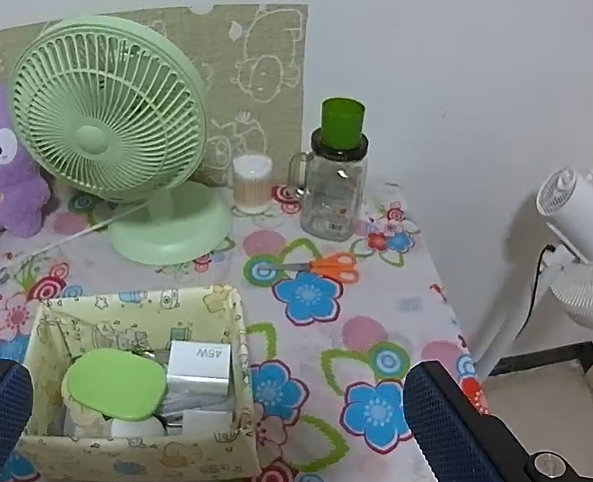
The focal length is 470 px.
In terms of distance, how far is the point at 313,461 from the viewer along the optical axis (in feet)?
1.334

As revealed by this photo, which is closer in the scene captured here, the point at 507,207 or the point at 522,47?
the point at 522,47

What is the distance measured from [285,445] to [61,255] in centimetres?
39.6

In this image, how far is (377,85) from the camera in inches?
25.92

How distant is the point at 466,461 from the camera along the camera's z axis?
0.273 ft

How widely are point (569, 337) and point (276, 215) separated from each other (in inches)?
45.50

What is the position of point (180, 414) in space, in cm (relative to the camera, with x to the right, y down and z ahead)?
(-10.6, 16.6, 41.5)

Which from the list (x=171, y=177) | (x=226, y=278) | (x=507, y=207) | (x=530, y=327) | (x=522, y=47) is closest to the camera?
(x=171, y=177)

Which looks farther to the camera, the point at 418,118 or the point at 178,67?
the point at 418,118

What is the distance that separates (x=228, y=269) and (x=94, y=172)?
21.5 cm

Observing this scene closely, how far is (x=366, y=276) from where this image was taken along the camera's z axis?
0.594 m

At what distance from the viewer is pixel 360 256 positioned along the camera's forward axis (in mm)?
623

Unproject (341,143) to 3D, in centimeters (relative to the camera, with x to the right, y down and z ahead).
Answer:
(5.5, -11.5, 55.2)

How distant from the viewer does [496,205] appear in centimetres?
84.4

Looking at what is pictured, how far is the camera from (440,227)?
2.821 ft

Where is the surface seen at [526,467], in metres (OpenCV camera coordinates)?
(0.046, 0.042, 0.074)

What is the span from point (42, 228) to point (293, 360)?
1.381ft

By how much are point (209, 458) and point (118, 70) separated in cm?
33.8

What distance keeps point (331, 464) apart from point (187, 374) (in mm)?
160

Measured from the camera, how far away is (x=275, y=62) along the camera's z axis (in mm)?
615

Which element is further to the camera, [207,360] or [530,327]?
[530,327]

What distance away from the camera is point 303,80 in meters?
0.637

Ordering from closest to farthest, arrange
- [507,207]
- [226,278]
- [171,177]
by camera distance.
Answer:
[171,177], [226,278], [507,207]
